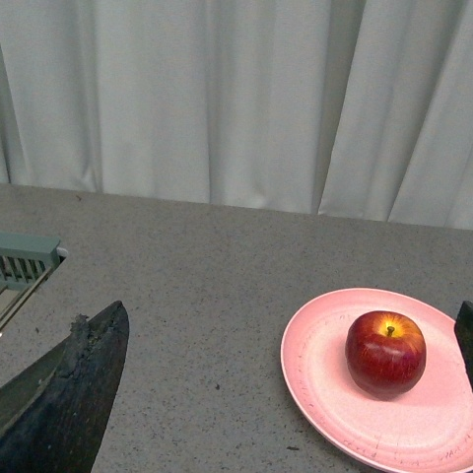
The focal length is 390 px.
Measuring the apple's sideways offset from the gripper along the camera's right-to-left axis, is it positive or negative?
negative

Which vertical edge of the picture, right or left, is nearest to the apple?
right

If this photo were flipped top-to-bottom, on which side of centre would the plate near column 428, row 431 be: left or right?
right

